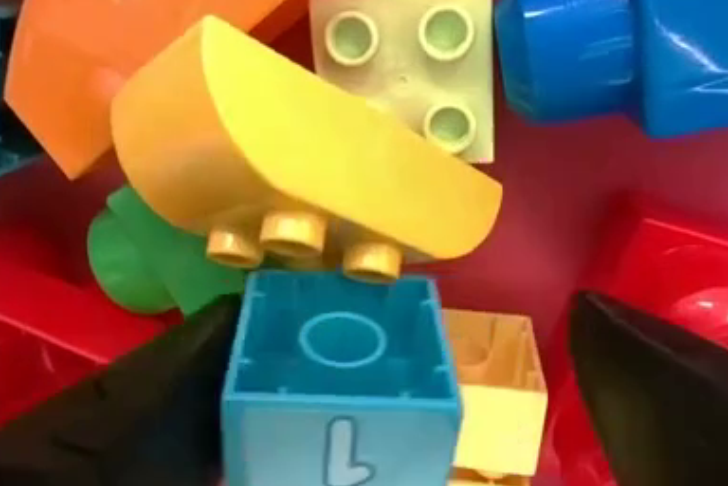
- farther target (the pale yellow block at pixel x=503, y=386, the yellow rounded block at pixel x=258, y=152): the pale yellow block
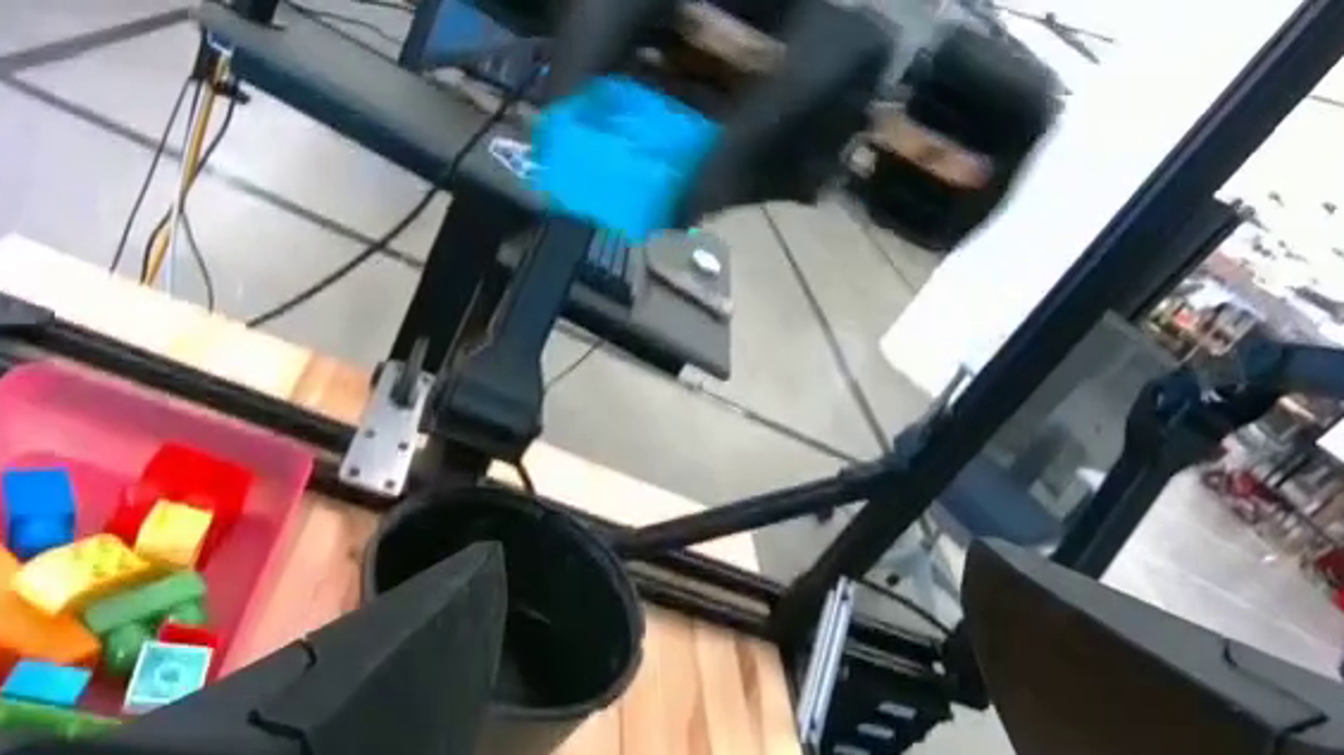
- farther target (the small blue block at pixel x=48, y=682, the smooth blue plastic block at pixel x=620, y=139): the small blue block
